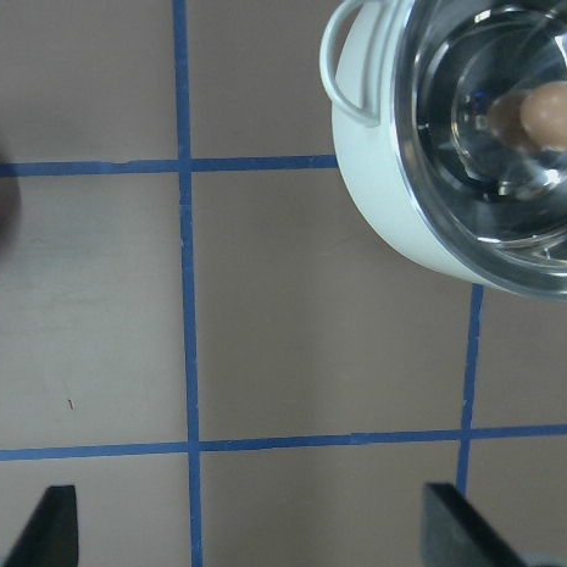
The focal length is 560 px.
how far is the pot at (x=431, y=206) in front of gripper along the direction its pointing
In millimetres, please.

Close to 172 millimetres.

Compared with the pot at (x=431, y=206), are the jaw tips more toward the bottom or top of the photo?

The jaw tips are closer to the bottom edge than the pot at (x=431, y=206).

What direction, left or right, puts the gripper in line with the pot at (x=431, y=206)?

Right, as far as I can tell.

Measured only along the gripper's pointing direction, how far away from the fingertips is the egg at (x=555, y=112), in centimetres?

About 20.9 centimetres along the axis.

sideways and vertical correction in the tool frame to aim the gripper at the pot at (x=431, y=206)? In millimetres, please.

It's 118 millimetres to the right and 90 millimetres up in the gripper's frame.

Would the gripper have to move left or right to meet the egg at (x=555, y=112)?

The answer is right.

